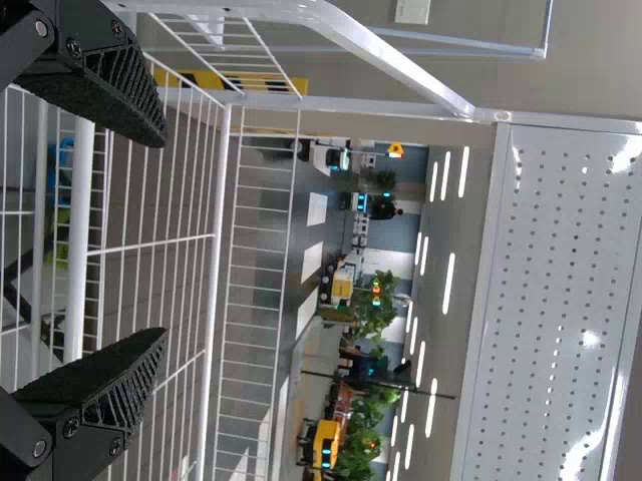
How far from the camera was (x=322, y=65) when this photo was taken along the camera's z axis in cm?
149.8

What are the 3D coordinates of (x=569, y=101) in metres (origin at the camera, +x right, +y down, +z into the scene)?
(0.865, -0.470, 1.356)

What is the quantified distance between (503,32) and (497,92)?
20.8cm

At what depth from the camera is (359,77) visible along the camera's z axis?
4.841 feet

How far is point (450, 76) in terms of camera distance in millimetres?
1418

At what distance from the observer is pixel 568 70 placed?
1.349 m

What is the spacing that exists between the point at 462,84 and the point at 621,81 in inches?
20.29

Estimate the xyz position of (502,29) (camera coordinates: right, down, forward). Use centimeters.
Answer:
(64.1, -73.2, 137.6)

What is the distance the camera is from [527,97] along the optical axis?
54.27 inches

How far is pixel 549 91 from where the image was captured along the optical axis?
1364 millimetres

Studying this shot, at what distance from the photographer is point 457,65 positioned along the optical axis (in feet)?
4.632

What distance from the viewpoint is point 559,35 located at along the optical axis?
4.425ft

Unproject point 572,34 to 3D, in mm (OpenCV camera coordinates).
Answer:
(867, -697, 1341)

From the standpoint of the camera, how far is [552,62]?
135.7cm

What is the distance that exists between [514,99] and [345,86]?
60.6 cm

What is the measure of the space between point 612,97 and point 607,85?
45 millimetres
